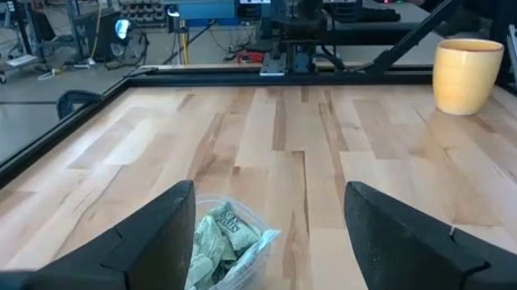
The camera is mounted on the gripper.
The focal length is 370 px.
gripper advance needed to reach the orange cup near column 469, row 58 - 0.34 m
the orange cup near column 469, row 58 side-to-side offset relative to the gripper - right: 0.26 m
